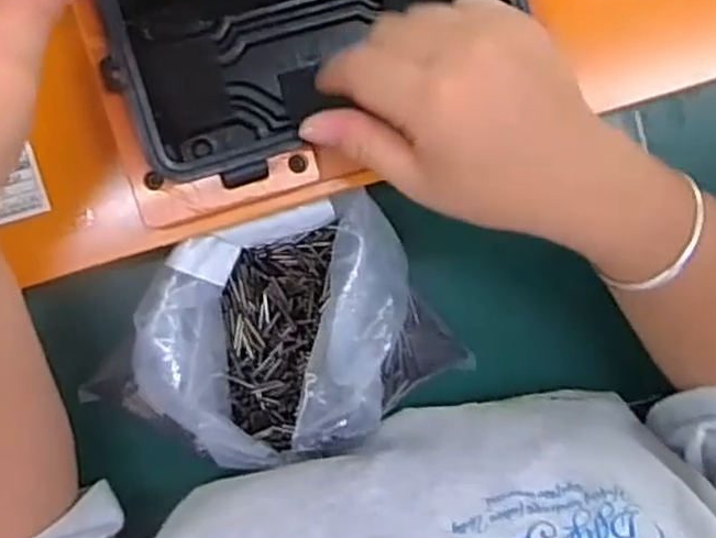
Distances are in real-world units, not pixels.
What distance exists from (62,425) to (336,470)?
0.13m

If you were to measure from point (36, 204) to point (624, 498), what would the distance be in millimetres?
280

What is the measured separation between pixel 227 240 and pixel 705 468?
0.860 ft

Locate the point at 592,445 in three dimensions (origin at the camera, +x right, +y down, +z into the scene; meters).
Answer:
(0.109, 0.082, 0.370)

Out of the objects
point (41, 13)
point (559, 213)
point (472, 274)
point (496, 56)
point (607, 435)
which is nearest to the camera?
point (41, 13)

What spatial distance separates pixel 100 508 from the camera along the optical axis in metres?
0.39

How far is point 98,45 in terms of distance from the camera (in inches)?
12.63

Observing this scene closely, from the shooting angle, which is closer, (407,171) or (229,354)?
(407,171)

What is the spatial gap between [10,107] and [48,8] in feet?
0.12

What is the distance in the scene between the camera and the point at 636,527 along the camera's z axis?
1.027 feet

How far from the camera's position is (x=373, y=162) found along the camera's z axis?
1.061 feet

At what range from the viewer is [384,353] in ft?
1.32

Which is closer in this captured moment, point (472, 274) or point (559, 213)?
point (559, 213)

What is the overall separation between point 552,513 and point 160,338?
19.8cm

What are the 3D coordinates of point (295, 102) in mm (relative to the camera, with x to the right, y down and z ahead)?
(-32, -85, 403)

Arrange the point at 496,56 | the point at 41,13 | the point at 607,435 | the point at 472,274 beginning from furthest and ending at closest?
1. the point at 472,274
2. the point at 607,435
3. the point at 496,56
4. the point at 41,13

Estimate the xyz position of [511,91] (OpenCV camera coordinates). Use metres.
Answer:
(0.059, -0.068, 0.303)

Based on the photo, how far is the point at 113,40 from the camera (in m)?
0.32

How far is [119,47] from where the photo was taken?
1.047 ft

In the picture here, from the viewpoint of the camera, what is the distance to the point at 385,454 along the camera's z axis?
0.38 meters

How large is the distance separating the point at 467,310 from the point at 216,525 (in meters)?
0.21

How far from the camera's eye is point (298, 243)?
41.9cm

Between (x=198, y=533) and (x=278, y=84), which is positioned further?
(x=278, y=84)
